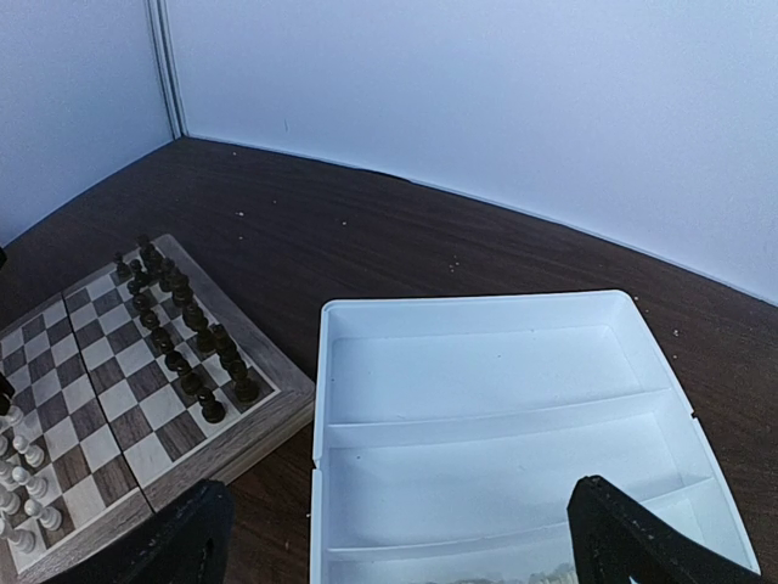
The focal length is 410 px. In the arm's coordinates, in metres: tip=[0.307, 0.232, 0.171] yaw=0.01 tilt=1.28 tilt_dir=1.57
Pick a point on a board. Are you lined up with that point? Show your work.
Board: pixel (125, 441)
Spot straight below the gripper: below the picture
Offset right in the picture ≈ -0.190 m
Offset up in the picture ≈ 0.075 m
Picture right, in the arm's axes = (cos(yaw), sin(yaw)) = (cos(0.01), sin(0.01)) = (1.000, 0.010)
Picture up, in the arm's axes = (-sin(yaw), cos(yaw)) = (-0.010, 1.000)
Move = offset right · picture right + offset up · picture up = -0.190 · (1.000, 0.010) + 0.075 · (-0.010, 1.000) = (-0.191, 0.073) m
Goal = tip + move = (0.307, 0.232) + (-0.191, 0.073) = (0.116, 0.305) m
Length of the move = √((-0.191)² + 0.073²) = 0.204 m
Lined up (within 0.02 m)? 0.204 ≥ 0.02, so no
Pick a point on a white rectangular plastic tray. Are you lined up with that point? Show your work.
White rectangular plastic tray: pixel (466, 410)
Spot straight below the gripper: below the picture
Offset right in the picture ≈ 0.050 m
Offset up in the picture ≈ 0.131 m
Picture right, in the arm's axes = (cos(yaw), sin(yaw)) = (cos(0.01), sin(0.01)) = (1.000, 0.010)
Picture up, in the arm's axes = (-sin(yaw), cos(yaw)) = (-0.010, 1.000)
Move = offset right · picture right + offset up · picture up = 0.050 · (1.000, 0.010) + 0.131 · (-0.010, 1.000) = (0.049, 0.132) m
Goal = tip + move = (0.307, 0.232) + (0.049, 0.132) = (0.356, 0.364) m
Length of the move = √(0.049² + 0.132²) = 0.141 m
Lined up (within 0.02 m)? 0.141 ≥ 0.02, so no
